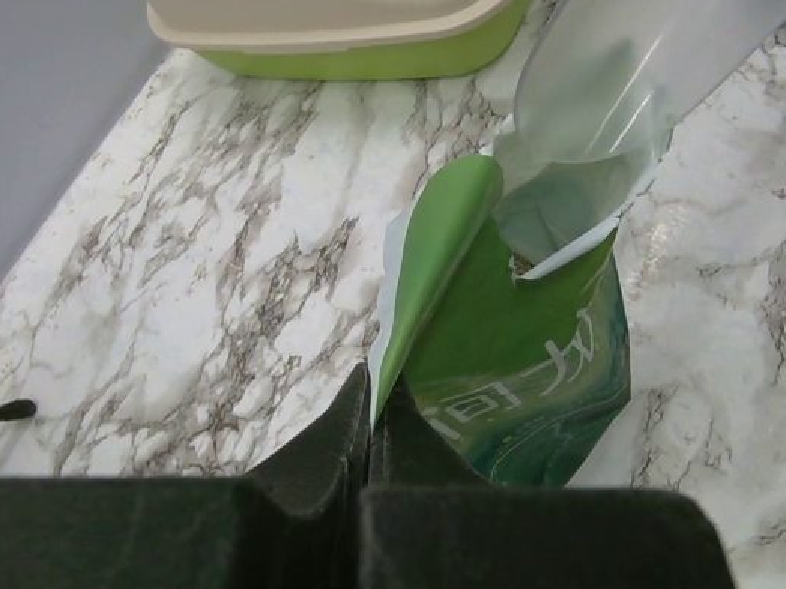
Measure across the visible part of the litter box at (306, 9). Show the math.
Physical size ≈ 31.6 cm
Endpoints: (149, 9), (525, 9)
Apparent size = 525 - 149 = 376 px
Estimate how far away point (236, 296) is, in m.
0.50
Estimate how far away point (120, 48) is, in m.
0.61
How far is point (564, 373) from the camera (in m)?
0.22
